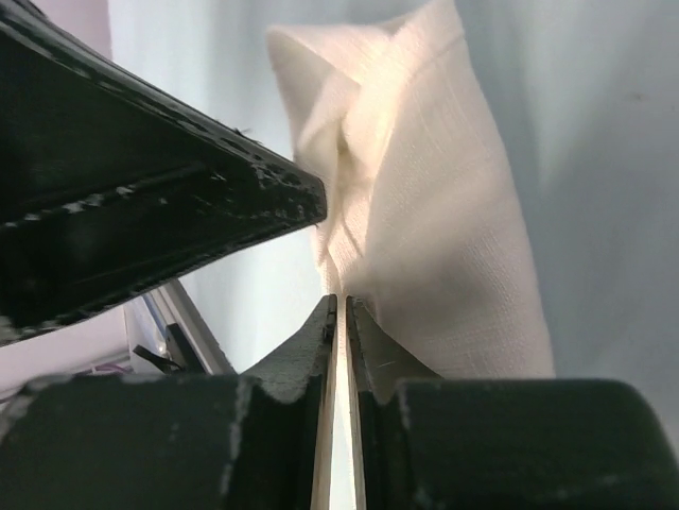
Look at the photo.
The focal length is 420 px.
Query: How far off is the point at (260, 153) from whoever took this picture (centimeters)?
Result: 11.3
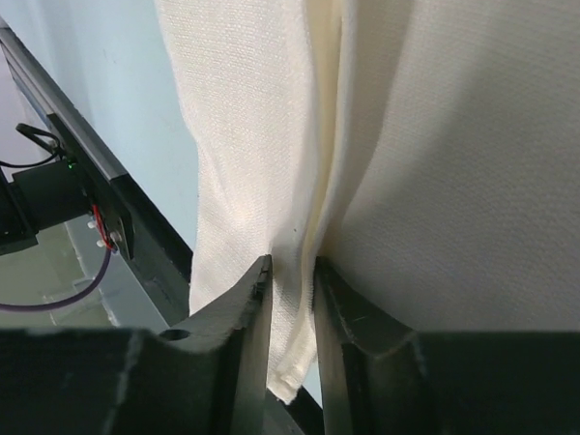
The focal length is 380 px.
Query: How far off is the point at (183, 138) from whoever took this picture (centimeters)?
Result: 20.8
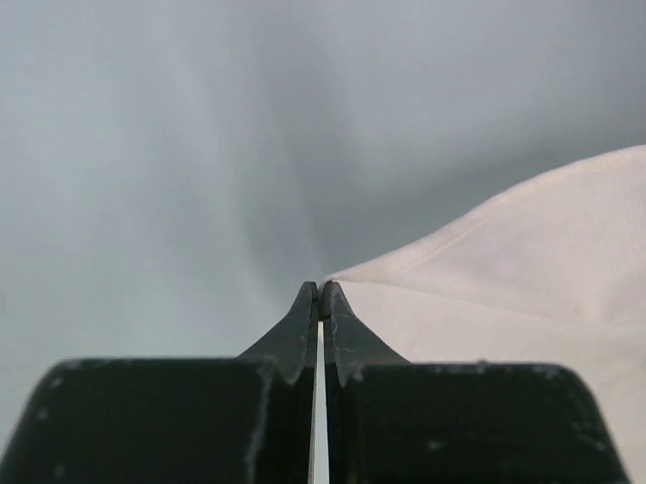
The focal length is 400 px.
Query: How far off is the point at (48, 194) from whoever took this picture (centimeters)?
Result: 30.0
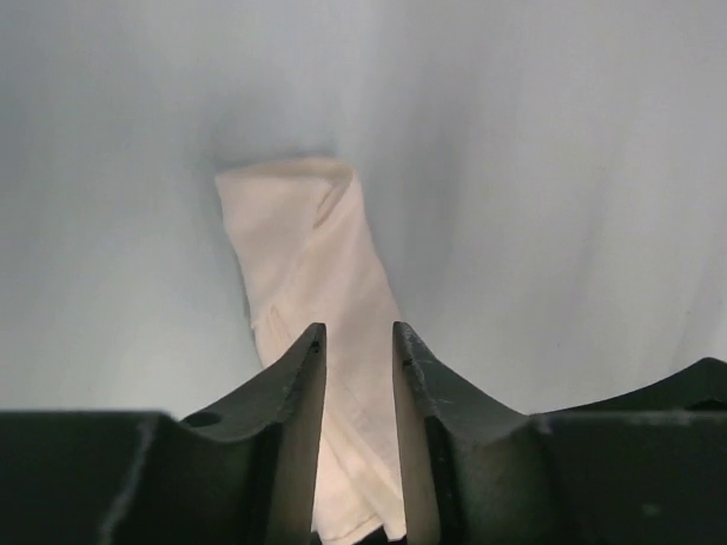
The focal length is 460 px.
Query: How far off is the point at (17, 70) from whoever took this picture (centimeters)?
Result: 18.1
